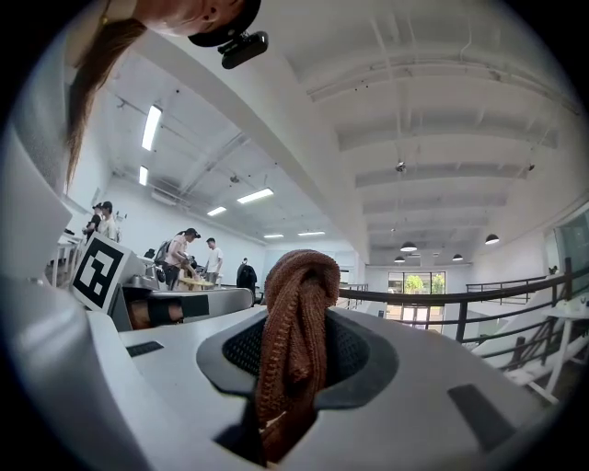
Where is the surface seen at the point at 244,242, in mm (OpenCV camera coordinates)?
(-2811, 203, 7084)

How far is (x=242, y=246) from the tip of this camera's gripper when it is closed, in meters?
7.491

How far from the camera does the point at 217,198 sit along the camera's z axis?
5024 millimetres

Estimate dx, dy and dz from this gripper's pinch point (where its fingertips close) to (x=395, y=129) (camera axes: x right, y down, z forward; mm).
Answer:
(1732, -1995, 1701)

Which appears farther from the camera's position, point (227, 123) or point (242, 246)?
point (242, 246)

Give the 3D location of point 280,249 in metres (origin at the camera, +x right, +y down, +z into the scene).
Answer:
(-0.895, 0.571, 7.040)

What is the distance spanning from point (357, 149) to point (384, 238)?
4835 mm

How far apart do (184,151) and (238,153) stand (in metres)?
1.529

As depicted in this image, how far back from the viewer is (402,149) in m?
2.159

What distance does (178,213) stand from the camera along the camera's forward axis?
478.8cm

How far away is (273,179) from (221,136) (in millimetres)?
1819

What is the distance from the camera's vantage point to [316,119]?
167.4 cm

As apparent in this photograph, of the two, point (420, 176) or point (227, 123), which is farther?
point (420, 176)

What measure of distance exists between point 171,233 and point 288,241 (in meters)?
5.303

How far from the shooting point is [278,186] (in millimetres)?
4132

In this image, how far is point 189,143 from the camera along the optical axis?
97.86 inches

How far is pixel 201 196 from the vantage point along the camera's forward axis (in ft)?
16.111

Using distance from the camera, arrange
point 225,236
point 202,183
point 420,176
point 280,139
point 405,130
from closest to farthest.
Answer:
point 280,139 < point 405,130 < point 420,176 < point 202,183 < point 225,236

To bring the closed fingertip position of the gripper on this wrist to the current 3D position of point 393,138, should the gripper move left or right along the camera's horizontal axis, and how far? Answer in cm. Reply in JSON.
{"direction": "right", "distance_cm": 177.1}

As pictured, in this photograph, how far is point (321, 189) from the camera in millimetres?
1766

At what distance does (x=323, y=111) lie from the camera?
1835 millimetres

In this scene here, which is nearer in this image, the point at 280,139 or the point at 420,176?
the point at 280,139

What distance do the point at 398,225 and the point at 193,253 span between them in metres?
8.566

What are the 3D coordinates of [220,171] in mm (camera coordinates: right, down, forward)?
(-2278, -1973, 3588)

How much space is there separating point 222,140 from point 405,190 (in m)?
4.765

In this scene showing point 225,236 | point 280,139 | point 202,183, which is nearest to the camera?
point 280,139

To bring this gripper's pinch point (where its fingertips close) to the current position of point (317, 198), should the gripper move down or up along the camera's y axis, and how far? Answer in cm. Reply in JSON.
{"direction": "up", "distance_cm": 61.6}
